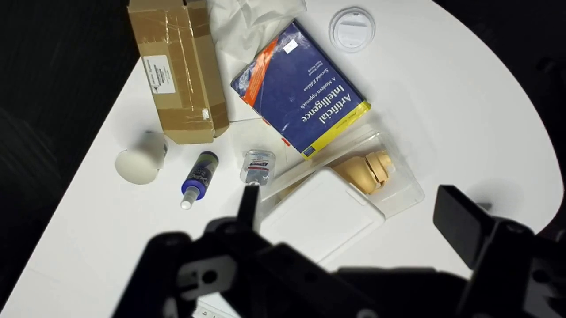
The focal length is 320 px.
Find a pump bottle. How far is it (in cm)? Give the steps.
Pixel: (258, 167)
Opposite edges: (243, 165), (273, 169)
Size in pixels = √((273 − 243)² + (169 − 165)²) = 30 px
Actual size ≈ 7.0 cm
Depth = focal length × actual size / size in pixels = 320 × 7.0 / 30 = 74.7 cm
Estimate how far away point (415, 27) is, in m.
0.660
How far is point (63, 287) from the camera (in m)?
1.015
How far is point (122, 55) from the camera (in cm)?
148.4
